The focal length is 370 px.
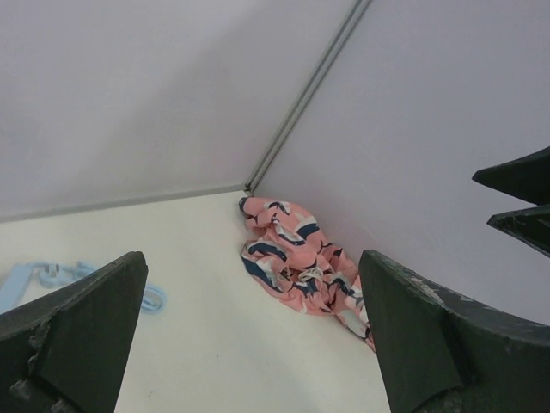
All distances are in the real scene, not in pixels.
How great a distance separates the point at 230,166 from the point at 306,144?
21.7 centimetres

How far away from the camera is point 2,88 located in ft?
1.68

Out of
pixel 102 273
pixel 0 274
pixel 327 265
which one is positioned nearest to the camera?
pixel 102 273

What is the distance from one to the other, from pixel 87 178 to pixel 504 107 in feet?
2.71

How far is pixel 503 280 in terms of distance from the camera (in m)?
0.77

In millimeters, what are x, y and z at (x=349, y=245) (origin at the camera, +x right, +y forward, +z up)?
(193, 982, -102)

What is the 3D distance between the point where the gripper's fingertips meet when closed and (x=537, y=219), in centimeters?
30.9

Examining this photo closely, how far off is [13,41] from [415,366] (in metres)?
0.61

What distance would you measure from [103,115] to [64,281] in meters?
0.30

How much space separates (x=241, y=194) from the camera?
3.520 feet

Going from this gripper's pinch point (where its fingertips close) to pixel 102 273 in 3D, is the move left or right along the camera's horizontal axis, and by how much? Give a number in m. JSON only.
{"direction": "left", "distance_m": 0.042}

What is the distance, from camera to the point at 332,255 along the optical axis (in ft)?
3.16

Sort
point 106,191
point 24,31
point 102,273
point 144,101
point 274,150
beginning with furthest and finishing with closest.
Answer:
point 274,150, point 106,191, point 144,101, point 24,31, point 102,273

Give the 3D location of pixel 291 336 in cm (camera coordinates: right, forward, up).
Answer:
(3.4, 78.9, -27.6)

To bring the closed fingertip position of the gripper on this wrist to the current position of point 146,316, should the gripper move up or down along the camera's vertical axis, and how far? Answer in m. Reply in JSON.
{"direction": "down", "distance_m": 0.178}

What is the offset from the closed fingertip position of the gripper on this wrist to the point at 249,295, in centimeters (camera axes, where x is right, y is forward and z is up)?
(-4.7, 66.4, -17.6)

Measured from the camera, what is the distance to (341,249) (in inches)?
38.46

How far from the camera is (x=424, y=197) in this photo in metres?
0.84

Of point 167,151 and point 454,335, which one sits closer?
point 454,335

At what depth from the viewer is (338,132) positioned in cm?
95.4

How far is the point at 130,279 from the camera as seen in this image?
0.12 m

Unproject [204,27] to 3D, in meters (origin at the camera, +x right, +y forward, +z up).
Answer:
(-0.128, 0.660, 0.320)

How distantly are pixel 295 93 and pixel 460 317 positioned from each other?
0.95 m

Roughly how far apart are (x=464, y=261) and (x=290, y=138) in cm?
53.2

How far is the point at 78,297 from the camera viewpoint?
0.09 m

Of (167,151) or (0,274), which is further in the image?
(167,151)
